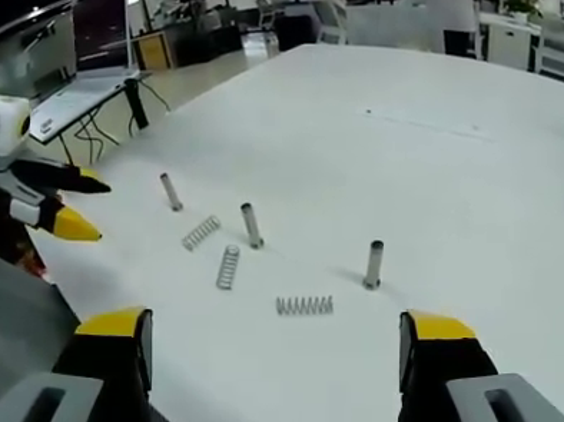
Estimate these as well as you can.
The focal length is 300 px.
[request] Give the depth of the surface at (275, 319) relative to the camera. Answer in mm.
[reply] 272mm
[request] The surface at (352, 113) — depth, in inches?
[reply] 22.4in
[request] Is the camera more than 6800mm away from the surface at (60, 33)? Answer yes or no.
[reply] no
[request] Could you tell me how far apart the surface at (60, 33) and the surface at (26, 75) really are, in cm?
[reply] 107.5cm
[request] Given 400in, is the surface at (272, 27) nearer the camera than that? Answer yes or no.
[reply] yes
